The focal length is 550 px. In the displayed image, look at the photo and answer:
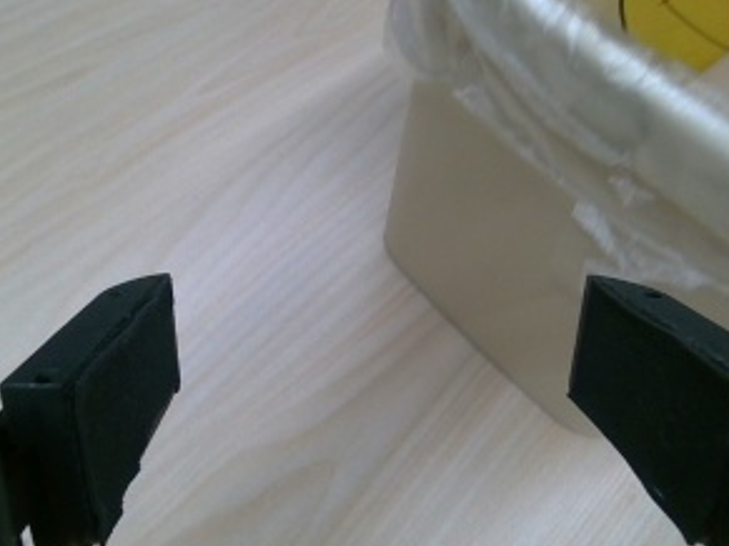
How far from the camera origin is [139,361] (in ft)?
0.27

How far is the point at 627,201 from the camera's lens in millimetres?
127

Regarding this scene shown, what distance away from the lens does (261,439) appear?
0.708ft

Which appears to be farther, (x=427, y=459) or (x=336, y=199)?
(x=336, y=199)

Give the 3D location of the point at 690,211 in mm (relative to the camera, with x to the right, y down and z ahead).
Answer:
(68, -13, 119)

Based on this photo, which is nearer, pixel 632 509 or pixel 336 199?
pixel 632 509

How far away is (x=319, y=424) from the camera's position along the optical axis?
0.22 m

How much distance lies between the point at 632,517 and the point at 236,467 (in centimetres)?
15.8

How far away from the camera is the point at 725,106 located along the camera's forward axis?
11.2 cm

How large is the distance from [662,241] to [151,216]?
0.22m

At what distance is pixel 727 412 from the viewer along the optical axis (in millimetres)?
70

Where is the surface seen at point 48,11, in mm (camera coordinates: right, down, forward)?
(-191, -159, 318)

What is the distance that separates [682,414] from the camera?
0.254 feet

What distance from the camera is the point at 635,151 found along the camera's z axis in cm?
11.7

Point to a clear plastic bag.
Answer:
[602,103]

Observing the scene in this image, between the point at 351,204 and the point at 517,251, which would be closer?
the point at 517,251

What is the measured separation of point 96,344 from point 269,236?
191 mm

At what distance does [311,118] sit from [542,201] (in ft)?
0.56
